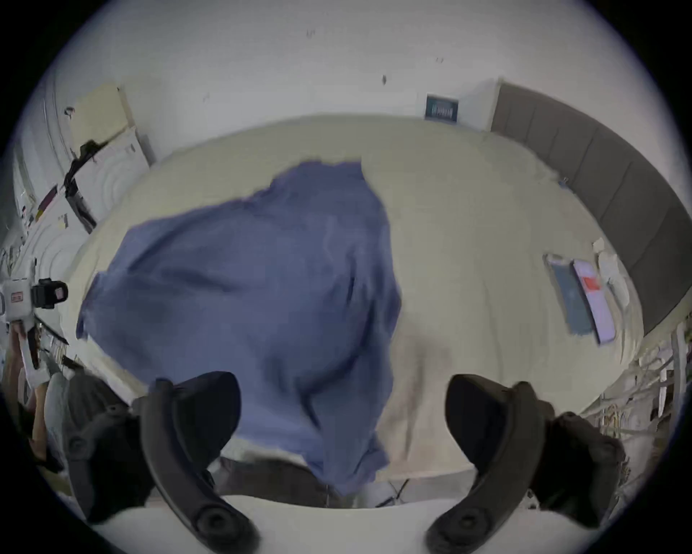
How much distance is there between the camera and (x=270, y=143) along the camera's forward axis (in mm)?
315

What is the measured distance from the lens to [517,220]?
20.8 cm

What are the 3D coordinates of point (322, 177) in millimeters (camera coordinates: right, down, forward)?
(-31, -132, 252)

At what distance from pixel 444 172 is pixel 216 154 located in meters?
0.434

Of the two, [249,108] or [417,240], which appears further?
[249,108]

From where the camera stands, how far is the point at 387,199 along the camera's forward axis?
226 millimetres

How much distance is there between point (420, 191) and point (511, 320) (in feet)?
0.596

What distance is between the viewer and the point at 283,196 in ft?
0.768

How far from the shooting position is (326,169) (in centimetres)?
26.1

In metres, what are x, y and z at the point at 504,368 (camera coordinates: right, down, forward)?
(0.147, 0.084, 0.141)

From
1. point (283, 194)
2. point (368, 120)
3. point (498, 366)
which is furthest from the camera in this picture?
point (368, 120)

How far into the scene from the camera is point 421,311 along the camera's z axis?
16.9 centimetres

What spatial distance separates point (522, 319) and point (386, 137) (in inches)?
13.43

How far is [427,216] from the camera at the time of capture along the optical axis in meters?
0.213

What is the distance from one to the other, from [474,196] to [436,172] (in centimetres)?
6.5

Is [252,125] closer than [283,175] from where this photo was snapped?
No

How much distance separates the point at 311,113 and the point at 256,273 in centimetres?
43.8

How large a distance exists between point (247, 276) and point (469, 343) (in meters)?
0.219

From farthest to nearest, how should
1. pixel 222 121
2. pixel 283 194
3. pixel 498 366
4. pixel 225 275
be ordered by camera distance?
pixel 222 121, pixel 283 194, pixel 225 275, pixel 498 366

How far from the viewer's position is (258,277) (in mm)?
192

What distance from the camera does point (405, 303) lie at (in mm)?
174

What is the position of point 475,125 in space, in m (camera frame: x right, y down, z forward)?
(0.339, -0.398, 0.367)
